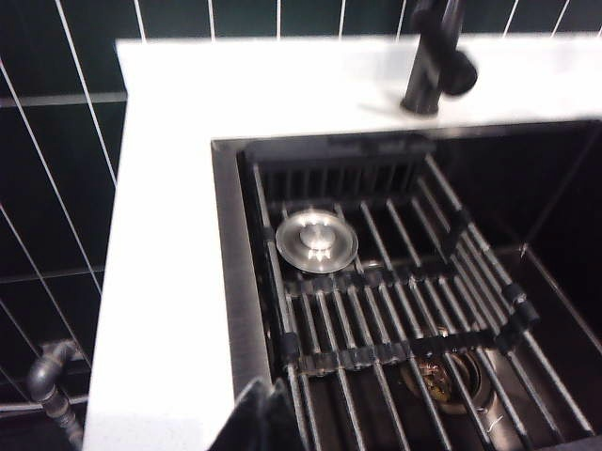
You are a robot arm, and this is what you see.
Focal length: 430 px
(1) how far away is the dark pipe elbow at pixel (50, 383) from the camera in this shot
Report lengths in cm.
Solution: 74.1 centimetres
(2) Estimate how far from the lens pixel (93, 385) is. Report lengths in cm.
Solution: 26.2 centimetres
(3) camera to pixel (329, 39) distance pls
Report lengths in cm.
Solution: 53.1 centimetres
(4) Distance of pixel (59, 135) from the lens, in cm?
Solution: 53.8 centimetres
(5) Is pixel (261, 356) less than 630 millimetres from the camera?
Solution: yes
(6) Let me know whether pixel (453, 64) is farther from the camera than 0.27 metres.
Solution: yes
